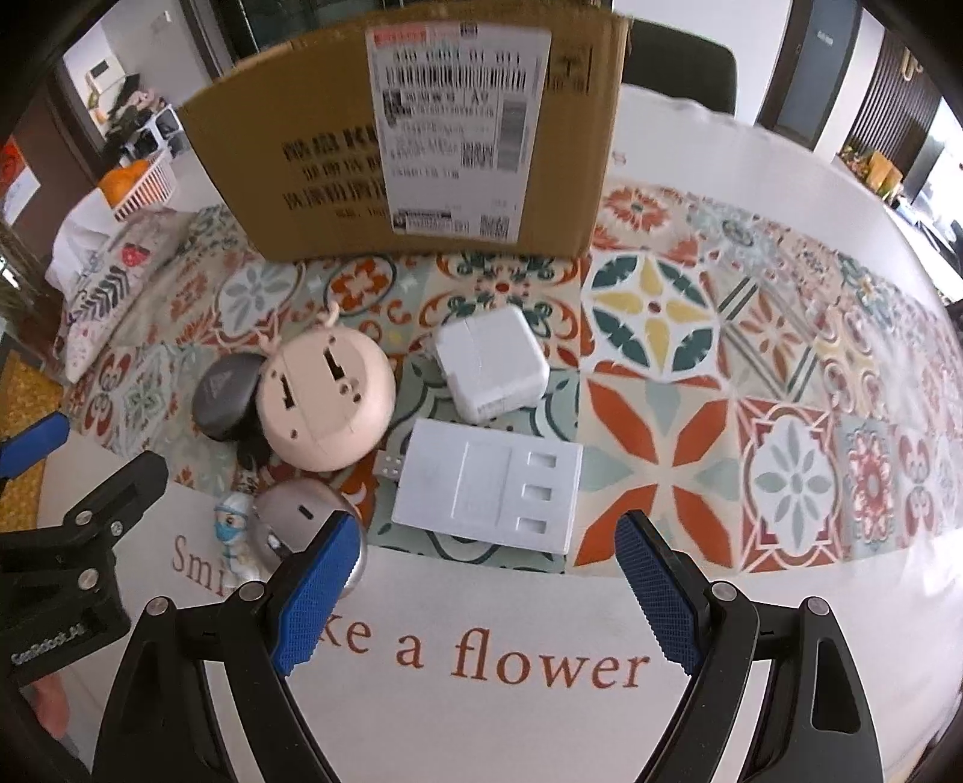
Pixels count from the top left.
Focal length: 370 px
Q1. How broad is the white power strip at x=469, y=482? Reply in plain English.
A1. It's about 1.9 inches across.

Q2. Please estimate how far the cardboard box at x=282, y=134 lies from the white power strip at x=469, y=482. Reply in plain English.
A2. Around 7.9 inches, point to point.

Q3. Give an estimate of the overall length of the white power strip at x=469, y=482. Reply in plain English.
A3. 3.5 inches end to end.

Q4. Which one is less deep in the scene, the patterned cloth at x=750, y=389 or the cardboard box at x=282, y=134? Reply in plain English.
A4. The cardboard box, I think.

